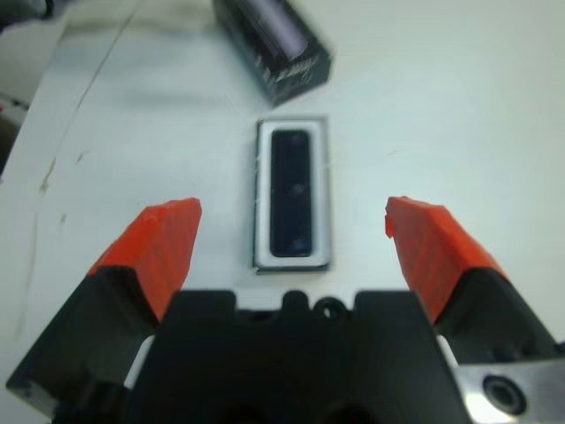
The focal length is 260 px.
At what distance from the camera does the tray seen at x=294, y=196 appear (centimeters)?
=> 17.3cm
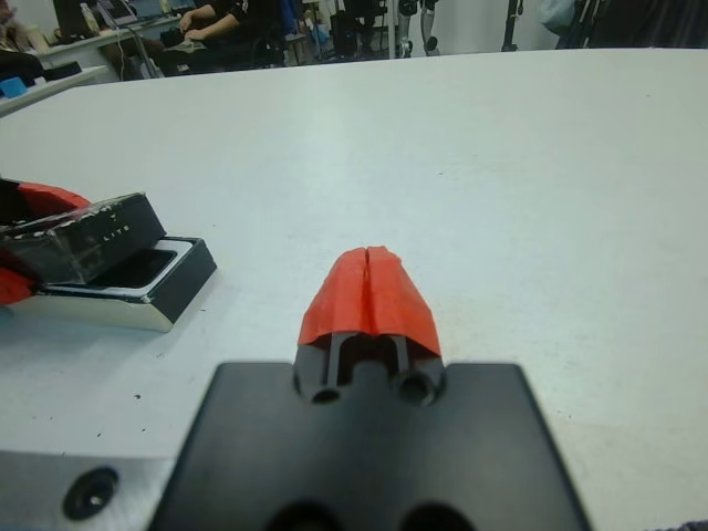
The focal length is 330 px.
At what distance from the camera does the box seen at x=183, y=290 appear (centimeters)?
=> 16.6cm
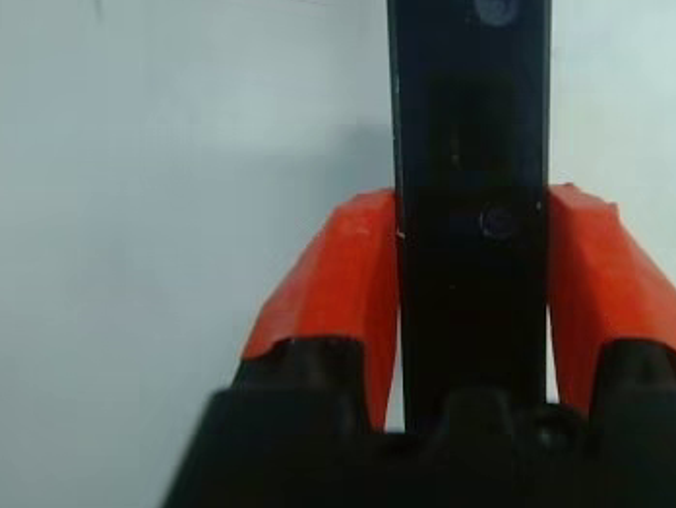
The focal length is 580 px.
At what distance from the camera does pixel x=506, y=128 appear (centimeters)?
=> 10.3cm
